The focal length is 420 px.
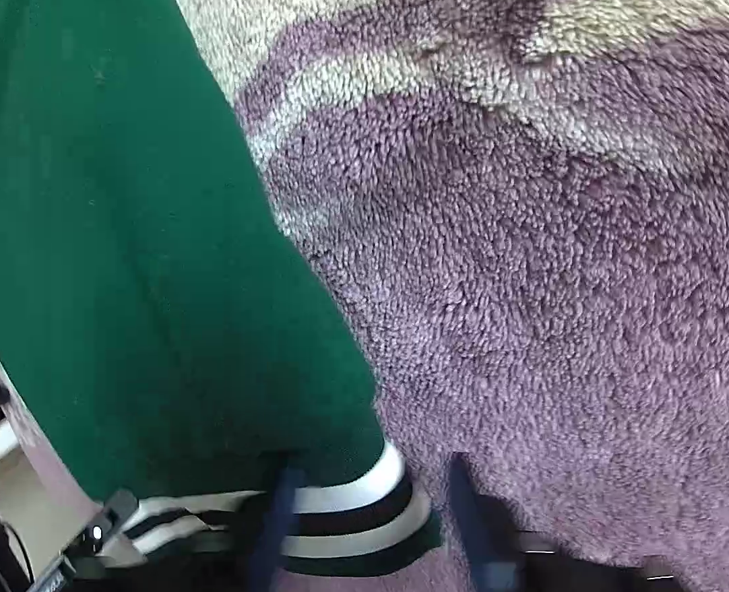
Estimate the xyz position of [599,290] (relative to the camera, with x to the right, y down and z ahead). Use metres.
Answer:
(0.063, -0.003, 0.099)

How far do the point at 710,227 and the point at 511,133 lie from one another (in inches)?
2.24

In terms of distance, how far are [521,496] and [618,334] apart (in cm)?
7.3

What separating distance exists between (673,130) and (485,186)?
53 mm

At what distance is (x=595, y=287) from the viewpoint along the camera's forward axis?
0.100 metres

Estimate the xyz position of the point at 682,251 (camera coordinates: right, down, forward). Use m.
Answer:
(0.081, -0.015, 0.084)

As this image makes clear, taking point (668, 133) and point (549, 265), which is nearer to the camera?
point (668, 133)

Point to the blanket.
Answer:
[610, 302]

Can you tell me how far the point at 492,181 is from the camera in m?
0.103

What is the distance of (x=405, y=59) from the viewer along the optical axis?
99 millimetres

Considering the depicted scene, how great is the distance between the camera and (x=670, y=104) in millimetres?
71

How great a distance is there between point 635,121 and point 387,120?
65 mm

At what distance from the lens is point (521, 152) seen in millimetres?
96

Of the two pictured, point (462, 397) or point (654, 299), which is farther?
point (462, 397)

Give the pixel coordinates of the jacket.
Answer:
(118, 249)

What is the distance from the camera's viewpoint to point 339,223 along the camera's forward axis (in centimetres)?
12.7

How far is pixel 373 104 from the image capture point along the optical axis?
0.107 meters

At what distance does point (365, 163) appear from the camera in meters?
0.115
